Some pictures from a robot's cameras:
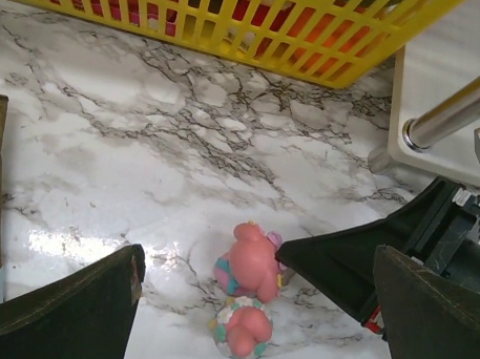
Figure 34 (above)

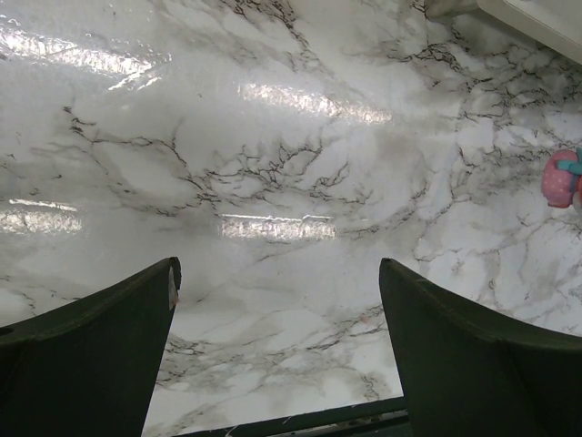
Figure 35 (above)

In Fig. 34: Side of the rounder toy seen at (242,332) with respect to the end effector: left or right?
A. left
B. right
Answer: A
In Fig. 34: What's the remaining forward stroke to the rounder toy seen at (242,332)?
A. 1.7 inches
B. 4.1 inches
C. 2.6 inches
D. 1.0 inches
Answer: D
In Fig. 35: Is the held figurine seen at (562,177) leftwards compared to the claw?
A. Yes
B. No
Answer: B
